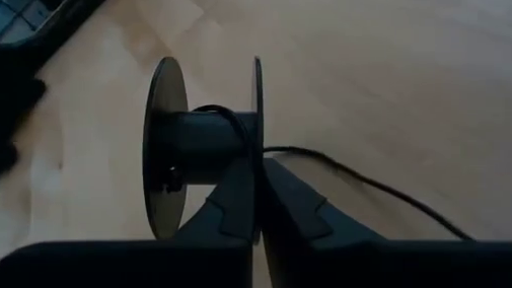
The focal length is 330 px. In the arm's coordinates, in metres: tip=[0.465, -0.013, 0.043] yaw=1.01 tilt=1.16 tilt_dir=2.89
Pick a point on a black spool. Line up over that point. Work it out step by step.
Black spool: at (202, 142)
Spot straight below the gripper: (309, 212)
Error right in the image ≈ -0.013 m
Error up in the image ≈ 0.009 m
Image right, in the arm's axes = (cos(yaw), sin(yaw)) = (cos(1.01), sin(1.01)) = (0.532, 0.847)
Image up, in the arm's axes = (-sin(yaw), cos(yaw)) = (-0.847, 0.532)
Move = error right × image right + error up × image up = -0.013 × (0.532, 0.847) + 0.009 × (-0.847, 0.532) = (-0.015, -0.006) m
Target = tip + move = (0.465, -0.013) + (-0.015, -0.006) = (0.450, -0.019) m
Distance to move = √((-0.015)² + (-0.006)²) = 0.016 m
Lined up before the move (within 0.02 m)? 0.016 < 0.02, so yes
